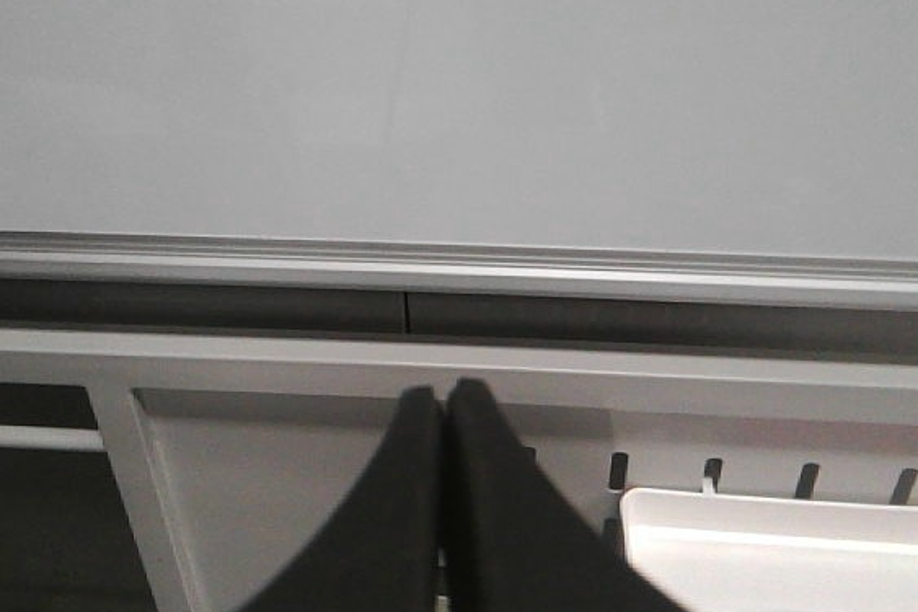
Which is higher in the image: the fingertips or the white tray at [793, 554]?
The fingertips
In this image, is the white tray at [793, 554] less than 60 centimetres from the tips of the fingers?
Yes
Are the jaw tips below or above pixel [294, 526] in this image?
Above
